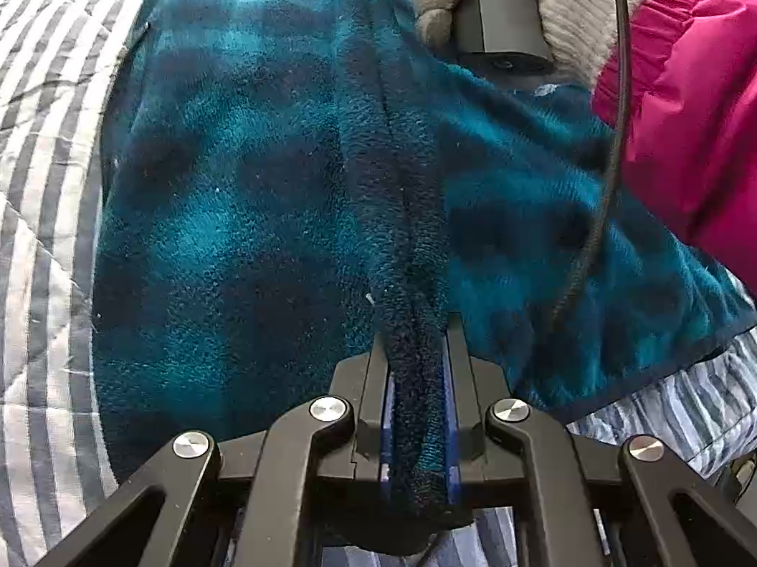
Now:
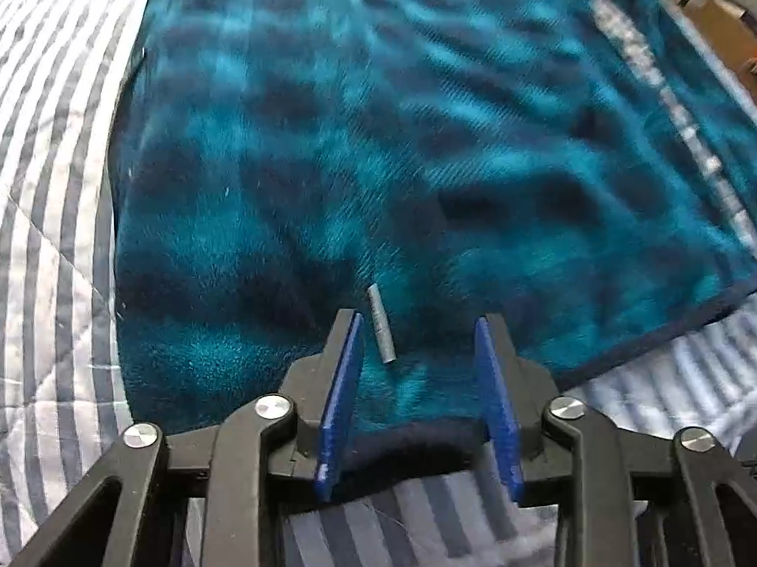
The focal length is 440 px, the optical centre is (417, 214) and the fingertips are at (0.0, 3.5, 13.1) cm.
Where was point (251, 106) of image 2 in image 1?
[260, 96]
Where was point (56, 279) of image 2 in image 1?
[32, 267]
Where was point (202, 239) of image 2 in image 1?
[189, 239]
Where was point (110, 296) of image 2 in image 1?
[91, 292]
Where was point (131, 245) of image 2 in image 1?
[115, 237]
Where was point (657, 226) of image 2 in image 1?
[657, 264]
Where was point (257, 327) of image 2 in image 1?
[240, 343]
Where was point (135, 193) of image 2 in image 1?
[123, 179]
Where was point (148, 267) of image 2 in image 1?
[130, 264]
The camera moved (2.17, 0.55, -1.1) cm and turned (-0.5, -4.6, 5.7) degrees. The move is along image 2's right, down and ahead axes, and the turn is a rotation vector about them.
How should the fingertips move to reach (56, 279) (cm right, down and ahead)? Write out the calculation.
Same point in image 1: (32, 267)
Lens distortion: large, but it has little effect on this depth
Corrected for the turn = (32, 267) rotated by (0.5, 4.6, -5.7) degrees = (97, 294)
Shift in x = 97 - 56 = 41 px
Pixels from centre = 97 - 417 = -320 px
Depth = (focal length * move right - pixels from centre * move ahead) / shift = (440 * 2.17 - (-320) * (-1.1)) / 41 = (954.8 - 352) / 41 = 602.8 / 41 = 14.7 cm
Right of the camera ≈ -16.3 cm
Down from the camera ≈ 3.0 cm
Offset = (right, down, depth) - fingertips = (-16.3, 3.0, 14.7) - (0.0, 3.5, 13.1) = (-16.3, -0.5, 1.6) cm
Is that point where the fingertips would close? no
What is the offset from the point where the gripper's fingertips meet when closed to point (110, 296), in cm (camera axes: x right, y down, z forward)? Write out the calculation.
Same point in image 1: (91, 292)
Lens distortion: large, but it has little effect on this depth
Corrected for the turn = (91, 292) rotated by (0.5, 4.6, -5.7) degrees = (152, 313)
Shift in x = 152 - 110 = 42 px
Pixels from centre = 152 - 417 = -265 px
Depth = (focal length * move right - pixels from centre * move ahead) / shift = (440 * 2.17 - (-265) * (-1.1)) / 42 = (954.8 - 291.5) / 42 = 663.3 / 42 = 15.8 cm
Right of the camera ≈ -13.6 cm
Down from the camera ≈ 3.6 cm
Offset = (right, down, depth) - fingertips = (-13.6, 3.6, 15.8) - (0.0, 3.5, 13.1) = (-13.6, 0.1, 2.7) cm
Is that point where the fingertips would close? no
